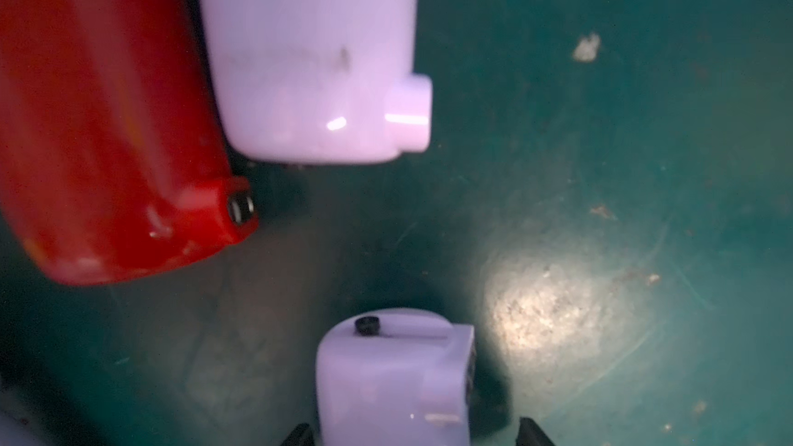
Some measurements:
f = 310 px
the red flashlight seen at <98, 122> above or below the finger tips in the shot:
above
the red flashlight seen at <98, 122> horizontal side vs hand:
left
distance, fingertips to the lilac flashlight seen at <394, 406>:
31 mm
